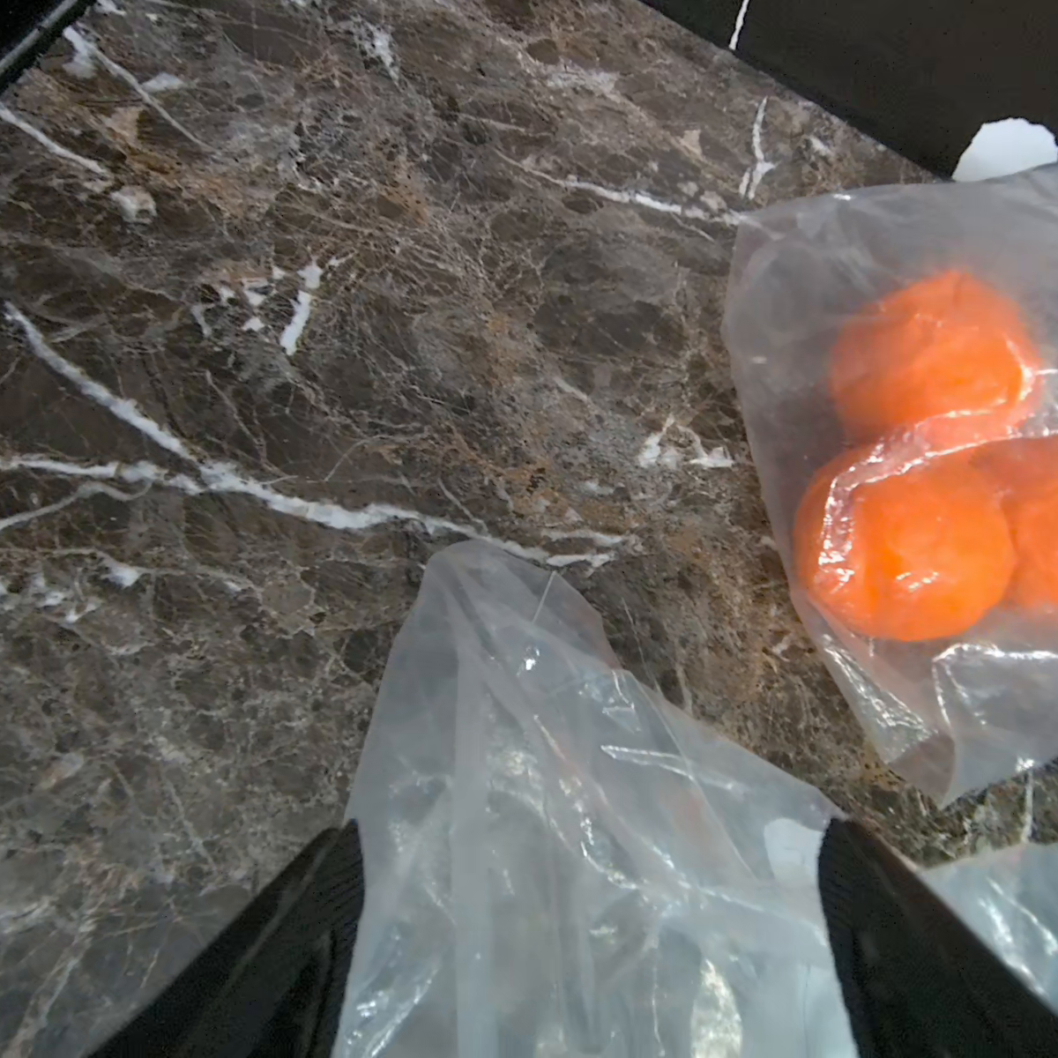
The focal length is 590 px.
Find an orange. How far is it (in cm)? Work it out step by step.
Position in the image: (906, 553)
Endpoints: (896, 639), (910, 470)
Size in the image = √((910 - 896)² + (639 - 470)²) = 170 px
Physical size ≈ 5.7 cm
Depth = focal length · physical size / size in the image = 590 · 5.7 / 170 = 19.8 cm
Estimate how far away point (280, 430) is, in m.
0.216
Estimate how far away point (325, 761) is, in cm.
19.1
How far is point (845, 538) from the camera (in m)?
0.209
